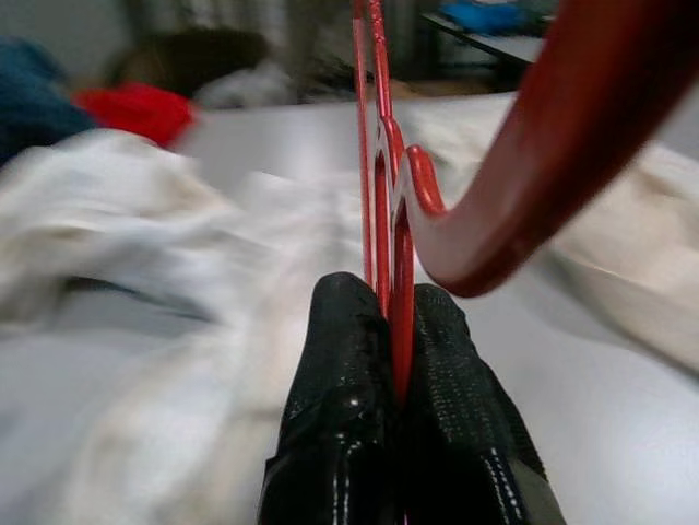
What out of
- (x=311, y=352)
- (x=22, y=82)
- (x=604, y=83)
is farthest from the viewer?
(x=22, y=82)

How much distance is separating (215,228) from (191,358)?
3.21 inches

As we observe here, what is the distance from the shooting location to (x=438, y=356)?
6.5 centimetres

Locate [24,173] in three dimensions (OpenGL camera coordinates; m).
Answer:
(-0.194, 0.051, -0.263)

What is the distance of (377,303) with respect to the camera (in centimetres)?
7.9

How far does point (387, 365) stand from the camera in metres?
0.065

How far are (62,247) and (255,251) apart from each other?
0.363ft

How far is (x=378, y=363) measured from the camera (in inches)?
2.51

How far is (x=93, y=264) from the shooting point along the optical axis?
259mm

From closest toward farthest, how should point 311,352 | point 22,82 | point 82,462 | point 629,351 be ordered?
point 311,352
point 82,462
point 629,351
point 22,82

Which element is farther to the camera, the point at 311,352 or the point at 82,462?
the point at 82,462

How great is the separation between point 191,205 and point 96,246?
10.1cm

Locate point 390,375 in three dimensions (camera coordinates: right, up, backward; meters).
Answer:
(0.006, -0.017, -0.065)

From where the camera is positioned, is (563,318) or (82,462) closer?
(82,462)

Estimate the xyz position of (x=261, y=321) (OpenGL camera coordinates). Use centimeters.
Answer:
(-4.8, -3.4, -24.3)

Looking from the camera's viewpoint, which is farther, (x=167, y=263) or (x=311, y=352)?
(x=167, y=263)

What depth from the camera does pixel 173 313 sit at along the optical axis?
260 millimetres

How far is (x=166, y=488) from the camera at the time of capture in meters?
0.168

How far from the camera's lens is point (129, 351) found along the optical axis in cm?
23.2

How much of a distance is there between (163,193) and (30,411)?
0.580 feet

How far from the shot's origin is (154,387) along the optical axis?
0.638ft

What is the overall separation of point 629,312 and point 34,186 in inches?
13.50

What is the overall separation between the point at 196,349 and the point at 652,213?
28.4 centimetres
